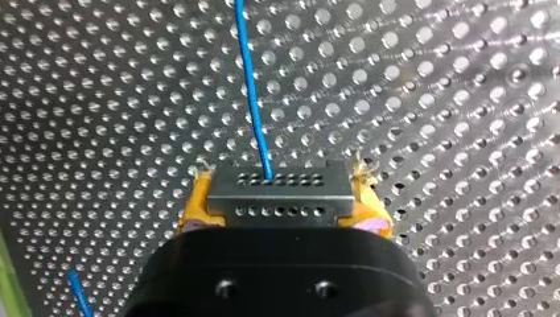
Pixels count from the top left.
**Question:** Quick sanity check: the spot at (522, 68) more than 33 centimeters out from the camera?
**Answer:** no

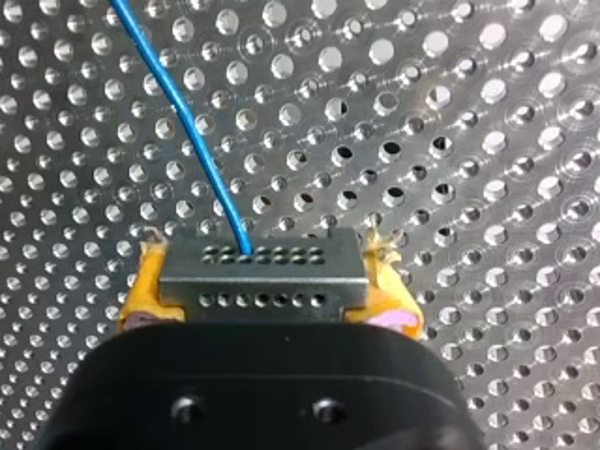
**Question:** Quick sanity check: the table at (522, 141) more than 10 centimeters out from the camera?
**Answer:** yes

